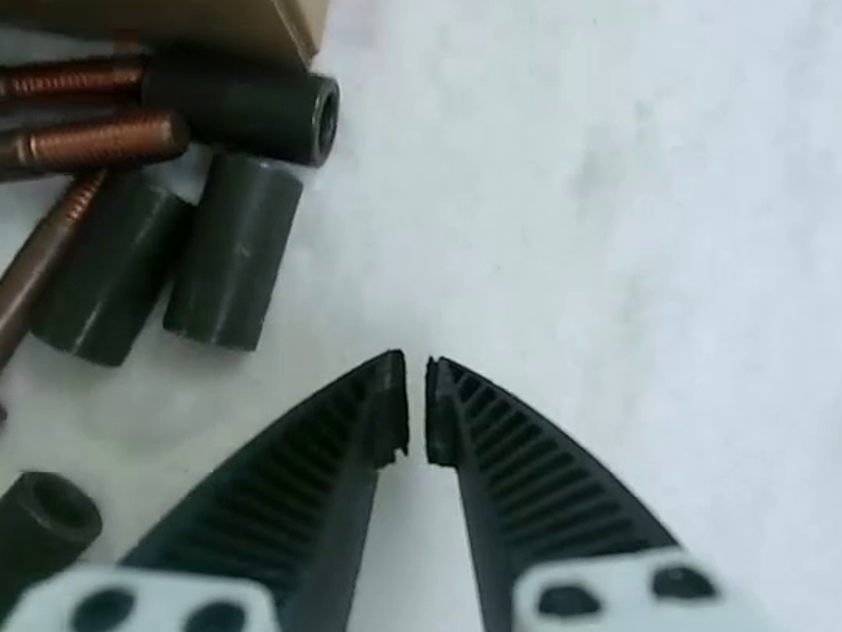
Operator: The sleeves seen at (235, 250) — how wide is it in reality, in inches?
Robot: Approx. 0.7 in
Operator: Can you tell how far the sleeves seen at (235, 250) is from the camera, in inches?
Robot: Approx. 5.0 in
